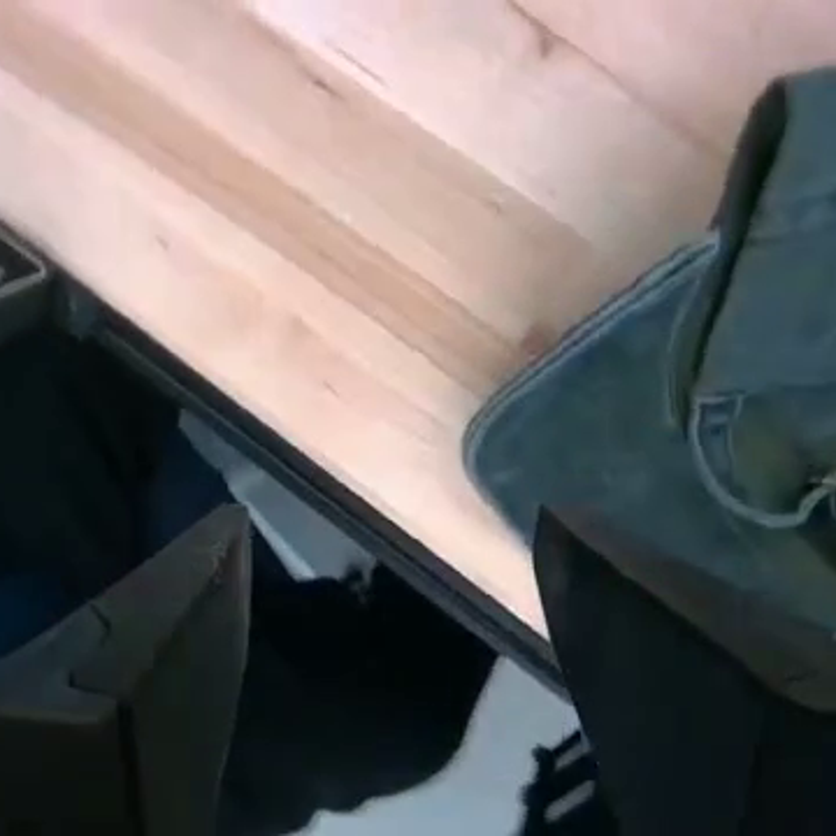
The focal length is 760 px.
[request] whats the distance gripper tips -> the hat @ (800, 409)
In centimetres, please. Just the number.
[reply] 18.6
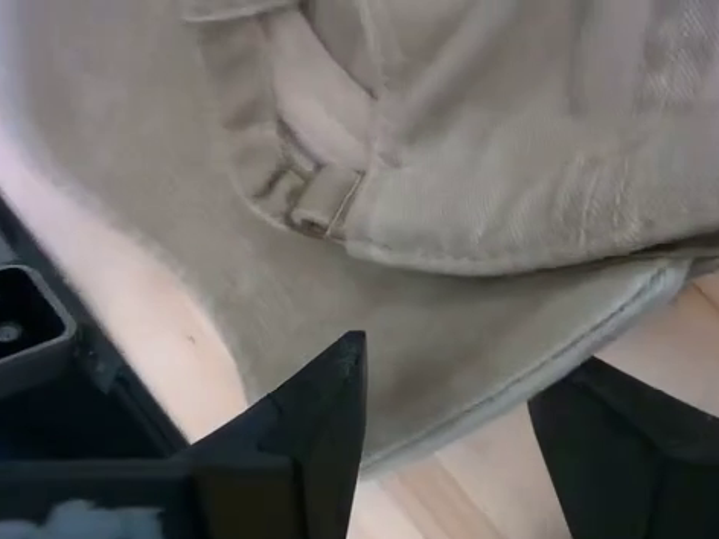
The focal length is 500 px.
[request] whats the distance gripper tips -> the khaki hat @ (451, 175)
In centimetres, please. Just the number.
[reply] 4.3
